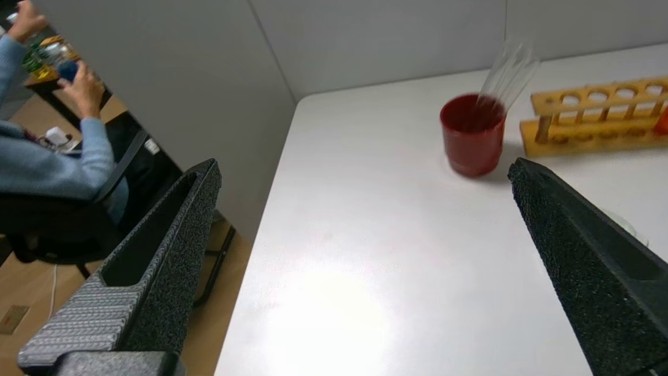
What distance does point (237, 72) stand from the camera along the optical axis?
75.6cm

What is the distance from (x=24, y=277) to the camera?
199.8 cm

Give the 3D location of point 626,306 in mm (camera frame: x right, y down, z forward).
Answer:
(57, 23, 71)

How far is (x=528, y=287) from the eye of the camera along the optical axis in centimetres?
40.8

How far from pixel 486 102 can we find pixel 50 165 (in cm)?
101.8

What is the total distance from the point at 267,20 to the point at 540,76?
18.47 inches

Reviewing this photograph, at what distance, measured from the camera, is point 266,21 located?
65.6 cm

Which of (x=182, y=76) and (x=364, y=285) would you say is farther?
(x=182, y=76)

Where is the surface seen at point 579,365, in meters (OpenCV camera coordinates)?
(0.233, 0.168, 0.351)

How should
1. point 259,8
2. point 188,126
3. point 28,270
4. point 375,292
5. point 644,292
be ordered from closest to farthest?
point 644,292
point 375,292
point 259,8
point 188,126
point 28,270

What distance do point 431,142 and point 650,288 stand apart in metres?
0.525

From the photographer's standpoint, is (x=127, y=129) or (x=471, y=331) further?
(x=127, y=129)

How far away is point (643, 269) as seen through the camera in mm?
75

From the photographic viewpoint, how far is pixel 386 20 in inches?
24.21

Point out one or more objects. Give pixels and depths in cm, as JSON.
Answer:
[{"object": "seated person", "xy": [35, 155], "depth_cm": 91.3}, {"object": "red cup", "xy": [472, 141], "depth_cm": 45.6}]

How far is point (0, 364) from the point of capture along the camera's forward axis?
167.0 cm

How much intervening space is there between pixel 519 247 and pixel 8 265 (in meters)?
2.648

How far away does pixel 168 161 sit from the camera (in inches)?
49.69
